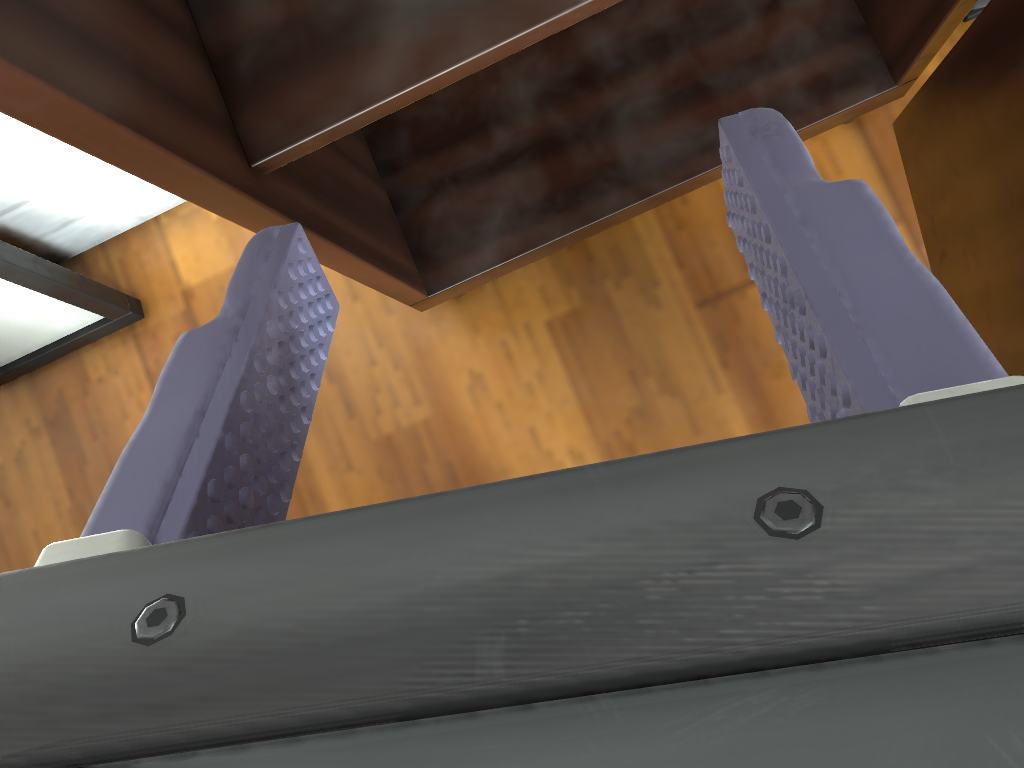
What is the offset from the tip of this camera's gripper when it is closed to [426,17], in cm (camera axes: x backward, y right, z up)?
(-24.5, -4.1, 14.6)

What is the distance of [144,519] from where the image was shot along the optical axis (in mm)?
96

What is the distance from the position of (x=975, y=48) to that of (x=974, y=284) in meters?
0.165

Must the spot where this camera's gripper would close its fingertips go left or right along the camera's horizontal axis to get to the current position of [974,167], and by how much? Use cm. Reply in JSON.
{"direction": "right", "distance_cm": 30.9}

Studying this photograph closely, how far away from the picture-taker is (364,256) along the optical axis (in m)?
0.553

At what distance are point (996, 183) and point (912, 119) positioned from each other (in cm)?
13.4

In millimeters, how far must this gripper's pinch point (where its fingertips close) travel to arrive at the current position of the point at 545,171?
564

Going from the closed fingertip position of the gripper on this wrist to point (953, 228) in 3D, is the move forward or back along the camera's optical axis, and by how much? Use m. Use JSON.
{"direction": "forward", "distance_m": 0.456}

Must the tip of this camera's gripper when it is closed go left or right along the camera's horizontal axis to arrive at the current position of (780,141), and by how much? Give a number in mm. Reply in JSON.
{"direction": "right", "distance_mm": 40}

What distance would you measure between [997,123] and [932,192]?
126mm

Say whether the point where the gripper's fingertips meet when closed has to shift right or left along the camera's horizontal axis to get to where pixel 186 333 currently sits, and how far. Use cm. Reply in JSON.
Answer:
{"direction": "left", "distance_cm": 5.1}

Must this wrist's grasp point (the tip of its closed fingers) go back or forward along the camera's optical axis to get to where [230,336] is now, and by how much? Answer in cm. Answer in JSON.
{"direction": "back", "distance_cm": 2.7}

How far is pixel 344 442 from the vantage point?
806 mm

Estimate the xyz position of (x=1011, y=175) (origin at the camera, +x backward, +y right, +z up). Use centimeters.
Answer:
(-50.3, 30.6, 12.8)

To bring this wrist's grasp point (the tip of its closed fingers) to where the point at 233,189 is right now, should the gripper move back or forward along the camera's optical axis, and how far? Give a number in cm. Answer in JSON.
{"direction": "forward", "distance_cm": 22.9}

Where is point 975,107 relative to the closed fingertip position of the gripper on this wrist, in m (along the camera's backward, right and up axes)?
(-0.379, 0.298, 0.148)

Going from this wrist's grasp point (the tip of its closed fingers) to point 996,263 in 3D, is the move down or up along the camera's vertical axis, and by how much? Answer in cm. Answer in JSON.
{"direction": "up", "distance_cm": 5.1}

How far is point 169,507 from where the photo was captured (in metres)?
0.098

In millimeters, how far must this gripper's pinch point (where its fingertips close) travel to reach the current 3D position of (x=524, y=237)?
551

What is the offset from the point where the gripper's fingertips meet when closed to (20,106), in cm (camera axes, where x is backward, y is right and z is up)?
(-11.6, -15.9, 6.0)
